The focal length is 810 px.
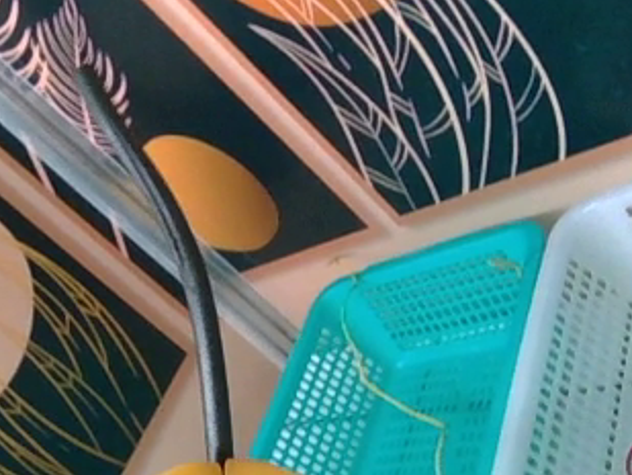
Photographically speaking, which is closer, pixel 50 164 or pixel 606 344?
pixel 606 344

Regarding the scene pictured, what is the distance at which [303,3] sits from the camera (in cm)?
65.9

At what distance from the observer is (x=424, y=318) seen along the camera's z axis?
80.4 cm

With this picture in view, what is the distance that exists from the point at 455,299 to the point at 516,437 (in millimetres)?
238

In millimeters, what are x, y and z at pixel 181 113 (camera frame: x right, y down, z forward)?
(-138, -126, 811)

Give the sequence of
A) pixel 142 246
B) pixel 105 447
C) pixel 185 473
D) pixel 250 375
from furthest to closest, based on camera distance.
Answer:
pixel 250 375, pixel 142 246, pixel 105 447, pixel 185 473

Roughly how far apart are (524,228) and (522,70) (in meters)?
0.126

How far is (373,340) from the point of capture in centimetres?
83.7

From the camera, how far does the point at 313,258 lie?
3.026 ft

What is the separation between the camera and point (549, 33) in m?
0.612

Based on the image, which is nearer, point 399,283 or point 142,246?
point 399,283

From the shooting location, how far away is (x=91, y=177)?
35.61 inches

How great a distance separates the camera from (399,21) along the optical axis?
0.644 m

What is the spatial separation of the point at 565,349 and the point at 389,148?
0.247 metres

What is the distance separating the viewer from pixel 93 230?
2.986 ft

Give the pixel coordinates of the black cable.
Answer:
(201, 304)

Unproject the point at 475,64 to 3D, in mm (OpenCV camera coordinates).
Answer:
(123, -136, 652)

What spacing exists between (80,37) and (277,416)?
41.3cm
